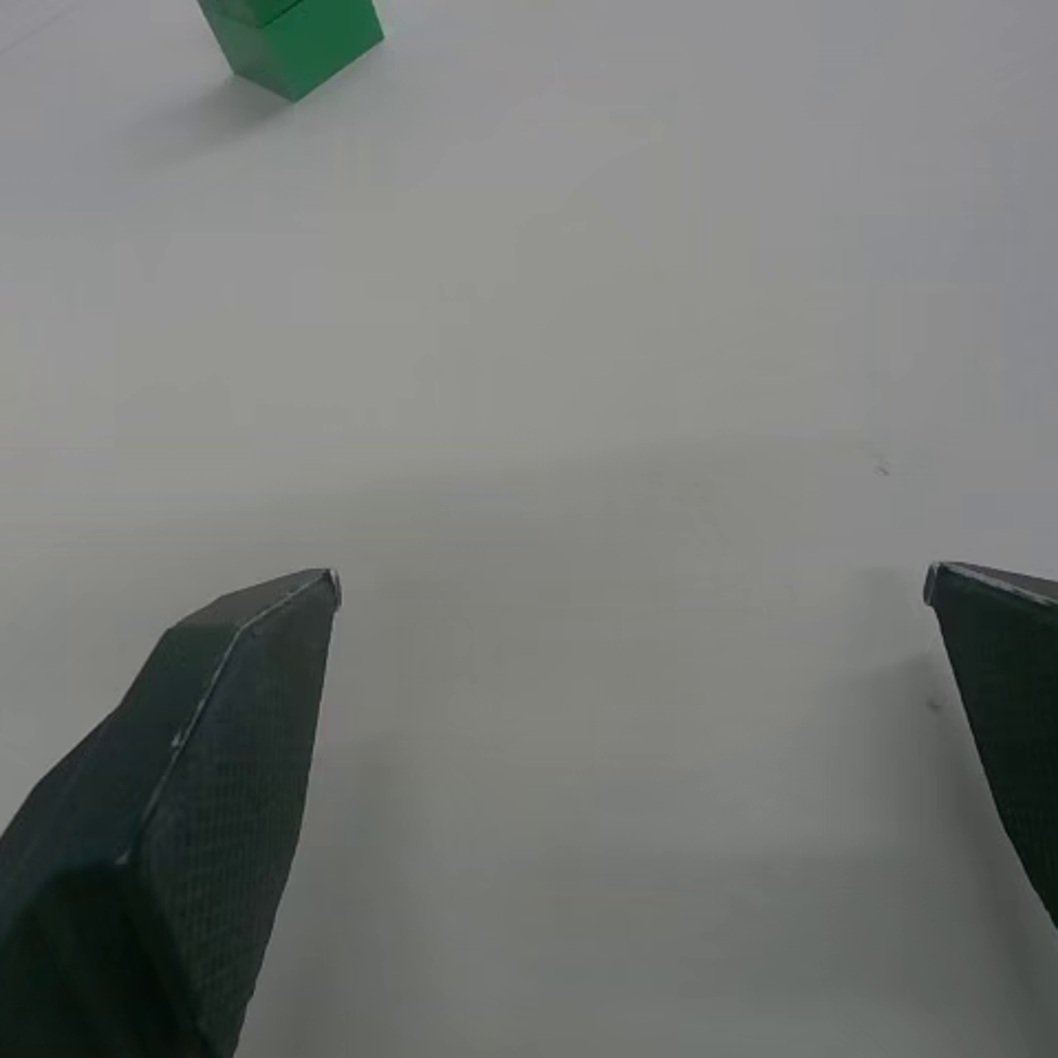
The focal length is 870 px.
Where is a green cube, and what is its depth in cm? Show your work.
Location: (289, 54)
Endpoints: (223, 50), (366, 50)
Size in the image = 366 - 223 = 143 px
Actual size ≈ 3.8 cm
Distance from the camera = focal length · actual size / size in the image = 870 · 3.8 / 143 = 23.1 cm
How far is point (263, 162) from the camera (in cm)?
20.9
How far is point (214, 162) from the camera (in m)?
0.214
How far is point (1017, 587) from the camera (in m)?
0.086
